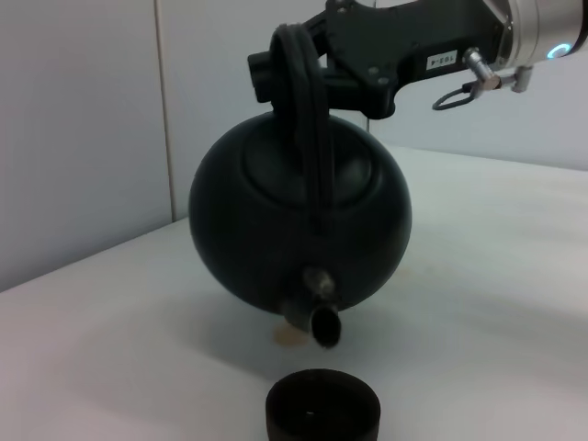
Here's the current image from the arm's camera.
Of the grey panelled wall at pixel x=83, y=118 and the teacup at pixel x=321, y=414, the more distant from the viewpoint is the grey panelled wall.
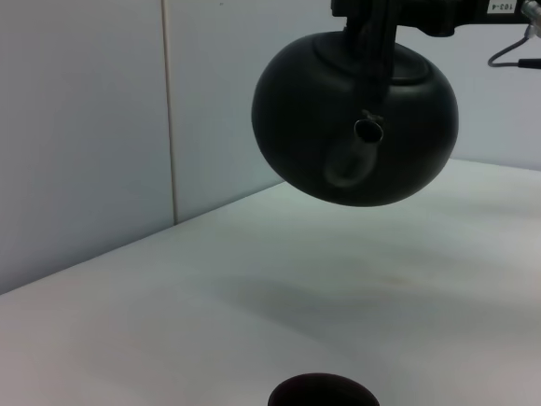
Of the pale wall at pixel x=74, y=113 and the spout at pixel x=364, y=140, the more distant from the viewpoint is the pale wall.
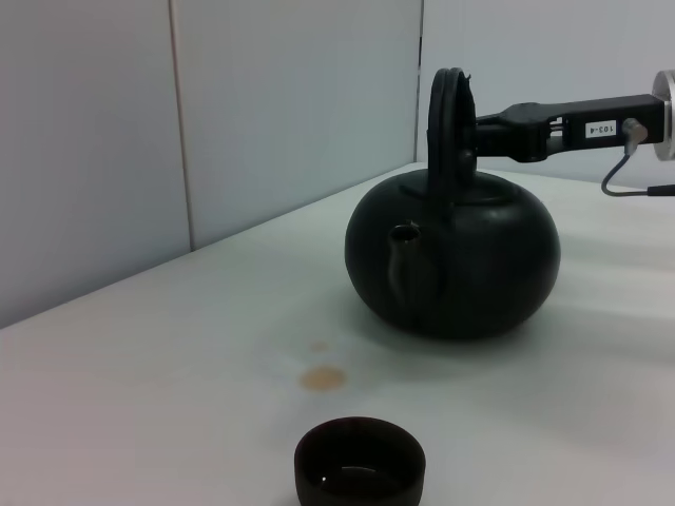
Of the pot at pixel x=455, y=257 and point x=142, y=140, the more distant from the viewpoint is point x=142, y=140.
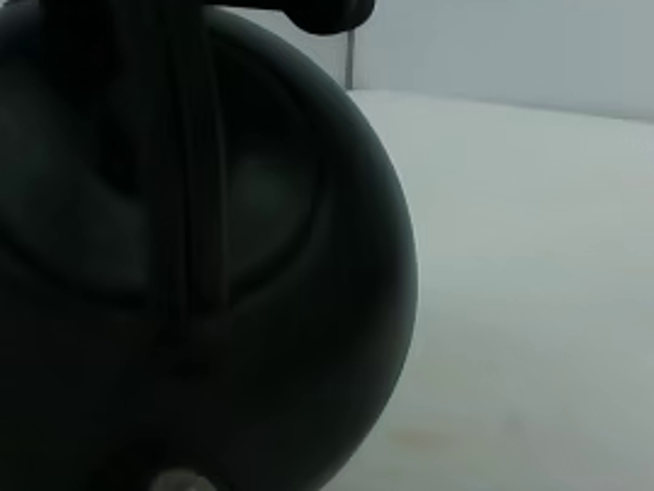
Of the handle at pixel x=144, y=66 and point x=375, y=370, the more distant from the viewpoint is point x=375, y=370.
